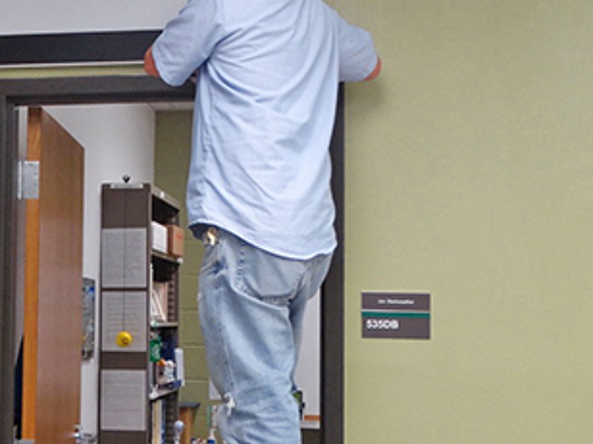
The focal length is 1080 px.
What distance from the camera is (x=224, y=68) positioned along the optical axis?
2599 mm

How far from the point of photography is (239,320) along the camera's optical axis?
250cm

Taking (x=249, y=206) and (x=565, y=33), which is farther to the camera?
(x=565, y=33)

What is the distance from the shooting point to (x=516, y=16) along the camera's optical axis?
121 inches

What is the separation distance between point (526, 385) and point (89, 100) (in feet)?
4.78

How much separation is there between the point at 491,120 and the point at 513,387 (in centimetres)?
72

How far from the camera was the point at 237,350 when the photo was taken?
2.47 m

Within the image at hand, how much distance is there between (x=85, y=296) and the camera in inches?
185

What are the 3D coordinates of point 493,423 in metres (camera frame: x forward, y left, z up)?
(3.00, -0.51, -0.54)

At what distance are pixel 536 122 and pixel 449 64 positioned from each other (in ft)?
0.91

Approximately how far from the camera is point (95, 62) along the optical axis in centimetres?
308

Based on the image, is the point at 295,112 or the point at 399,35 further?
the point at 399,35

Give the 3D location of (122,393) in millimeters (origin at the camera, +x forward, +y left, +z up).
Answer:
(5104, 831, -818)

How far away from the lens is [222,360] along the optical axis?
97.9 inches

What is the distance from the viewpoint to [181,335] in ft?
23.2

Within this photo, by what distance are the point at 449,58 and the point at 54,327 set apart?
1.54 meters

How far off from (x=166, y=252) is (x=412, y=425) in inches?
125

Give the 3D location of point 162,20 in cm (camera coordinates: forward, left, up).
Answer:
(307, 38, 58)

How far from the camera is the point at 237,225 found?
2.49 m

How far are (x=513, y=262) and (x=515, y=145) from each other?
318 mm
